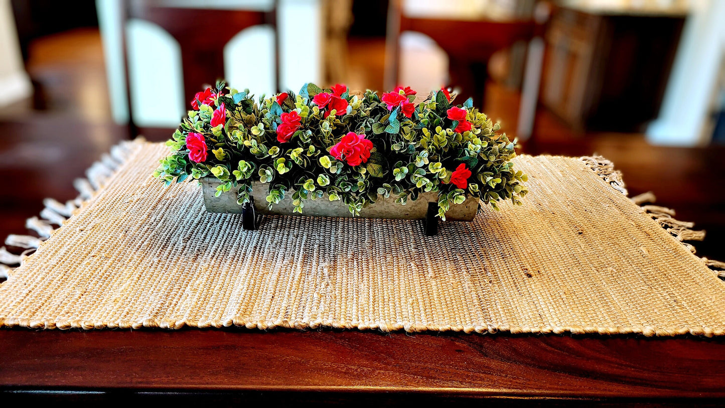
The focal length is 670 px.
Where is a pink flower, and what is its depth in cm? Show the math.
Location: (352, 148)
Opposite edges: (330, 151), (372, 147)
Span in the image = sqrt((372 - 330)**2 + (151 - 147)**2) = 42 px
Actual span ~ 5.6 cm
Distance = focal length * actual span / span in the image = 670 * 5.6 / 42 = 89.3 cm
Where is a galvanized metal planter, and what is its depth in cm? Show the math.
Location: (333, 207)
Opposite edges: (205, 200), (475, 214)
Span in the image = sqrt((475 - 205)**2 + (214 - 200)**2) = 270 px
Actual span ~ 40.5 cm
Distance = focal length * actual span / span in the image = 670 * 40.5 / 270 = 100.5 cm
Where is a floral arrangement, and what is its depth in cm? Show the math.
Location: (345, 148)
Opposite edges: (172, 137), (511, 157)
Span in the image = sqrt((511 - 172)**2 + (157 - 137)**2) = 340 px
Actual span ~ 46.7 cm
Distance = focal length * actual span / span in the image = 670 * 46.7 / 340 = 92.0 cm
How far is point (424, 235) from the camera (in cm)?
99.9
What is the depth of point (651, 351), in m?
0.805
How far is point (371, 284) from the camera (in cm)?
88.0
